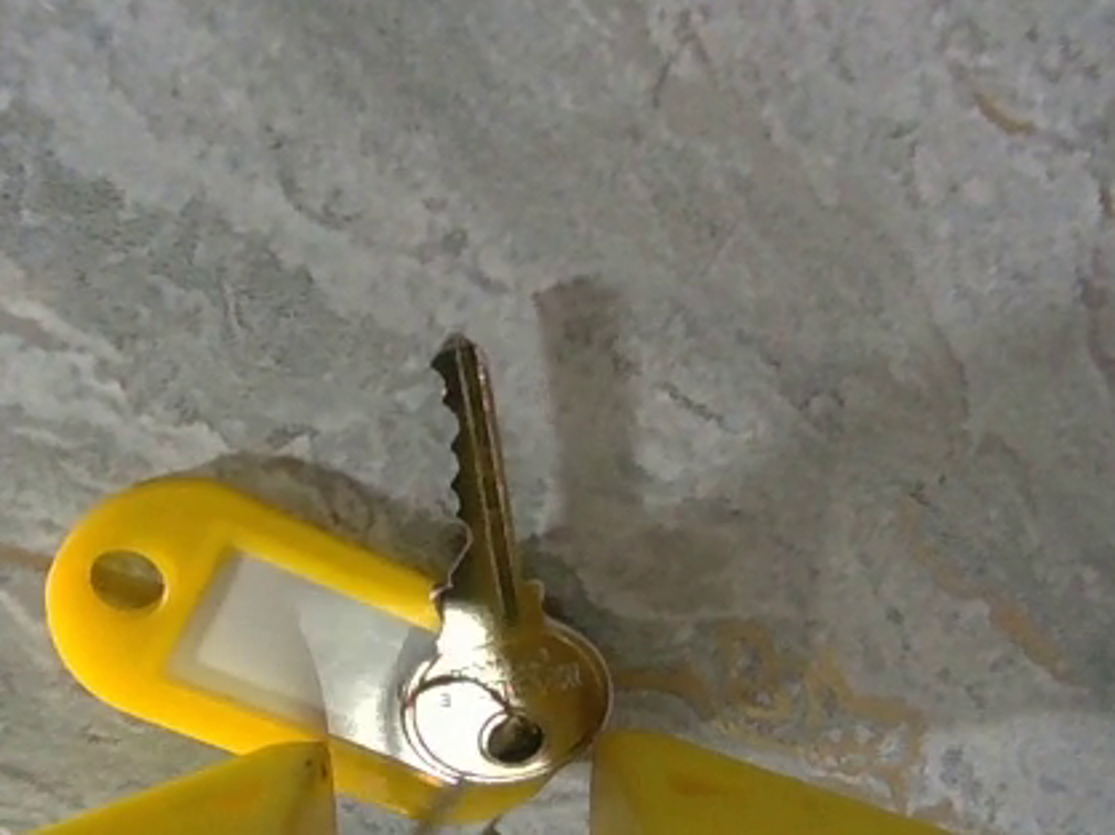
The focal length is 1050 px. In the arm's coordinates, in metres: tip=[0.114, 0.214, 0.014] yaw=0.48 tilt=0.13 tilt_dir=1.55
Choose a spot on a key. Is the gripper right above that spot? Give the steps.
Key: at (484, 566)
Going straight down, the gripper lands at: (466, 787)
Error right in the image ≈ 0.002 m
Error up in the image ≈ 0.021 m
Image right, in the arm's axes = (cos(yaw), sin(yaw)) = (cos(0.48), sin(0.48)) = (0.887, 0.462)
Image up, in the arm's axes = (-sin(yaw), cos(yaw)) = (-0.462, 0.887)
Move = error right × image right + error up × image up = 0.002 × (0.887, 0.462) + 0.021 × (-0.462, 0.887) = (-0.008, 0.020) m
Goal = tip + move = (0.114, 0.214) + (-0.008, 0.020) = (0.106, 0.234) m
Length of the move = √((-0.008)² + 0.020²) = 0.022 m
Lined up (within 0.02 m)? 0.022 ≥ 0.02, so no
